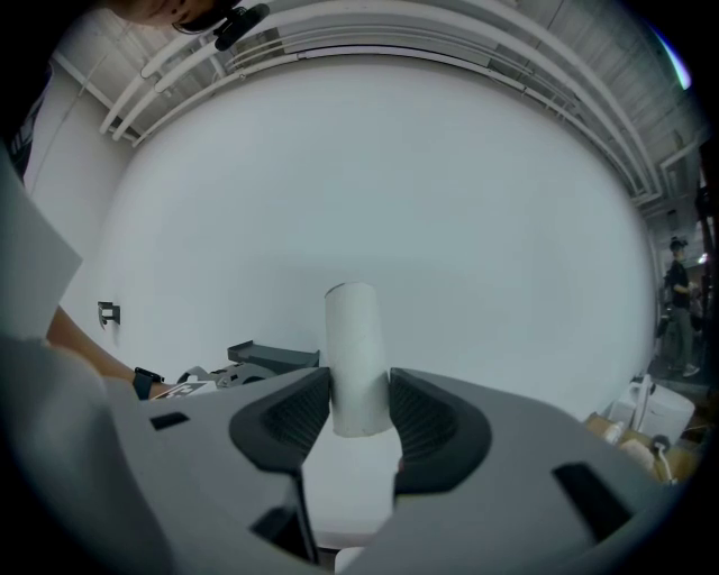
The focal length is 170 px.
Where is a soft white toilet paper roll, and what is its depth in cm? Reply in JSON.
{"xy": [355, 350], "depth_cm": 10.6}
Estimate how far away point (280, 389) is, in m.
0.07
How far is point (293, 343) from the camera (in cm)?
35.1
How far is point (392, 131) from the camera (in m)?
0.41
